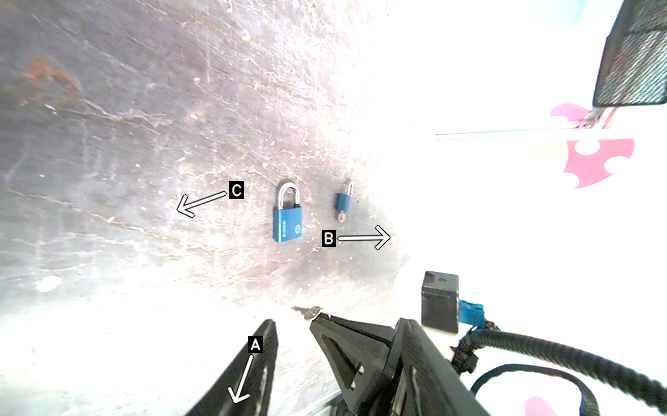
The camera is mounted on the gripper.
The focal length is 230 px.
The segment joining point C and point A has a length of 6.6 in.
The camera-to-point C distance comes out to 7.4 in.
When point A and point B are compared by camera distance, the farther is point B.
